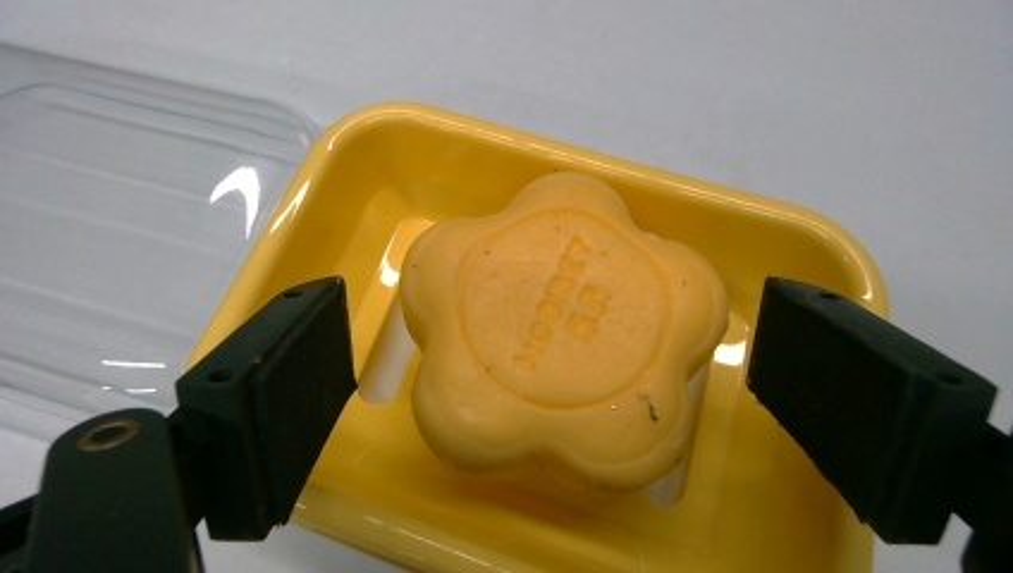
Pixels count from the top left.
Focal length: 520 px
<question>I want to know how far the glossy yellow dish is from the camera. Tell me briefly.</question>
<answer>Depth: 12.2 cm.</answer>
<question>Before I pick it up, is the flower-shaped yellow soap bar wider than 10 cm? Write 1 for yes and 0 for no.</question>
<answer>0</answer>
